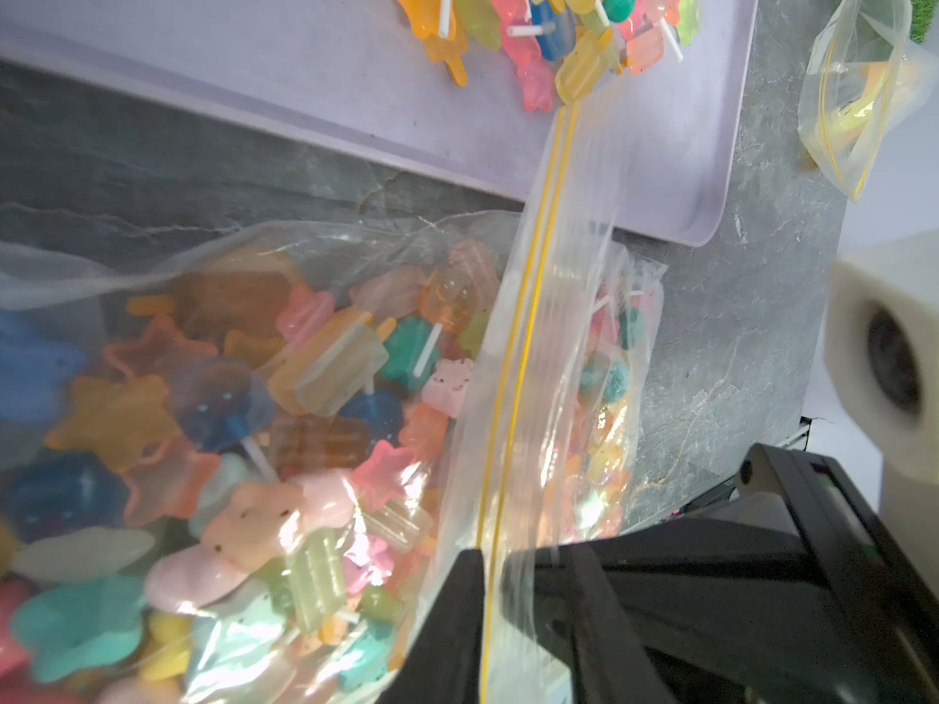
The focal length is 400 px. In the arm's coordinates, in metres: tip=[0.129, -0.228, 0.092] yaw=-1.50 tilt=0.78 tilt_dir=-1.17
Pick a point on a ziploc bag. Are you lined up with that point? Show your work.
Ziploc bag: pixel (873, 74)
Where the gripper would land if lowered straight down: (414, 484)
Offset right in the image ≈ 0.392 m
Offset up in the image ≈ 0.193 m
Image right, in the arm's axes = (cos(yaw), sin(yaw)) = (cos(-1.50), sin(-1.50)) = (0.071, -0.997)
Image up, in the arm's axes = (-sin(yaw), cos(yaw)) = (0.997, 0.071)
Move = offset right · image right + offset up · image up = 0.392 · (0.071, -0.997) + 0.193 · (0.997, 0.071) = (0.220, -0.377) m
New position = tip + move = (0.129, -0.228) + (0.220, -0.377) = (0.349, -0.605) m
Distance to move = √(0.220² + (-0.377)²) = 0.436 m
Lined up (within 0.02 m)? 0.436 ≥ 0.02, so no
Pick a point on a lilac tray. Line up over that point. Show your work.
Lilac tray: pixel (318, 71)
Where the gripper would land if lowered straight down: (414, 484)
Offset right in the image ≈ -0.010 m
Offset up in the image ≈ 0.116 m
Image right, in the arm's axes = (cos(yaw), sin(yaw)) = (cos(-1.50), sin(-1.50)) = (0.071, -0.997)
Image up, in the arm's axes = (-sin(yaw), cos(yaw)) = (0.997, 0.071)
Move = offset right · image right + offset up · image up = -0.010 · (0.071, -0.997) + 0.116 · (0.997, 0.071) = (0.115, 0.018) m
New position = tip + move = (0.129, -0.228) + (0.115, 0.018) = (0.244, -0.210) m
Distance to move = √(0.115² + 0.018²) = 0.116 m
Lined up already (within 0.02 m)? 0.116 ≥ 0.02, so no
